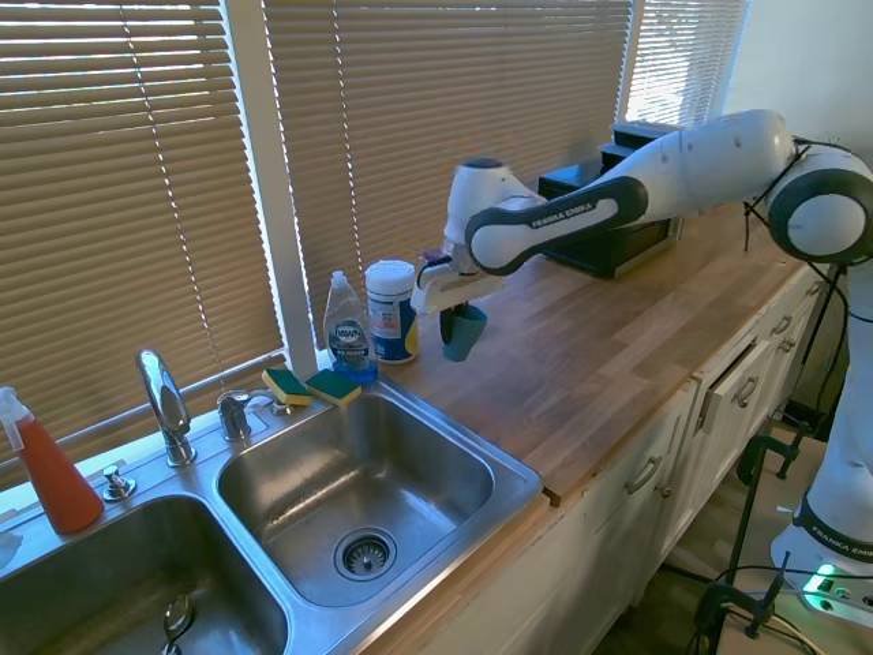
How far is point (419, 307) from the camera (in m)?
0.935
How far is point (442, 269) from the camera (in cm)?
93.3
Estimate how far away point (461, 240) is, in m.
0.905
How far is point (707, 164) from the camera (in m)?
0.672
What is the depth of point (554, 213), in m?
0.739
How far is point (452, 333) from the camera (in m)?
1.040
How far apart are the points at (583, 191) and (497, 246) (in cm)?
13.6
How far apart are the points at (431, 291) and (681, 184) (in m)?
0.407
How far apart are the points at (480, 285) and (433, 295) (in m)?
0.121
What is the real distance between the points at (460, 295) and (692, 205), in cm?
40.8
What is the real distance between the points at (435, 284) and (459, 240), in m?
0.081
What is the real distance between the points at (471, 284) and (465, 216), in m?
0.149
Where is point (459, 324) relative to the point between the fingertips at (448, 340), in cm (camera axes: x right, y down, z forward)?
2.0, -3.1, -2.2
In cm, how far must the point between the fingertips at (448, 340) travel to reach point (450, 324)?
5.2
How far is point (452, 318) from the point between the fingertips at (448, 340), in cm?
6.3
